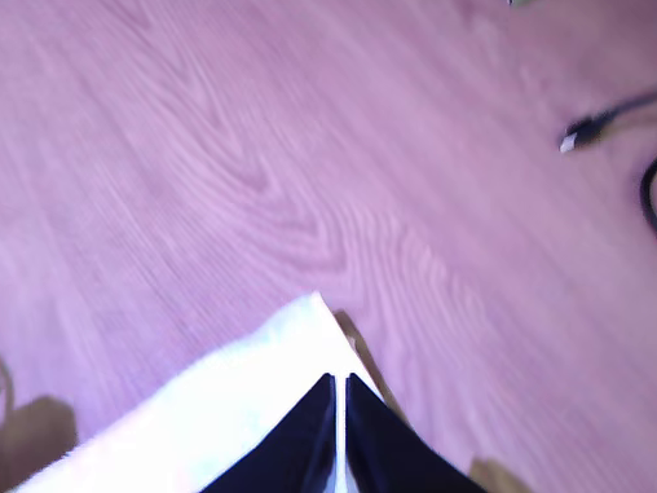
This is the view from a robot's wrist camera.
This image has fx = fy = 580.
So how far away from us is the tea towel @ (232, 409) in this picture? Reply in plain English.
The distance between the camera and the tea towel @ (232, 409) comes out to 249 mm.

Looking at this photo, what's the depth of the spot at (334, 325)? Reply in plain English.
Relative to the camera, the spot at (334, 325) sits at a depth of 264 mm.

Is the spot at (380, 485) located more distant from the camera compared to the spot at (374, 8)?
No

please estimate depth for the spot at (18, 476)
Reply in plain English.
The photo places the spot at (18, 476) at a depth of 245 mm.

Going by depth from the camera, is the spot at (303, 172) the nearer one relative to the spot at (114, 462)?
No

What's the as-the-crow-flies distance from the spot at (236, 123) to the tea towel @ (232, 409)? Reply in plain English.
The vector from the spot at (236, 123) to the tea towel @ (232, 409) has a length of 161 mm.

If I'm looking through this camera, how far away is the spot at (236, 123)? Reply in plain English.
Seen from the camera, the spot at (236, 123) lies at a depth of 330 mm.

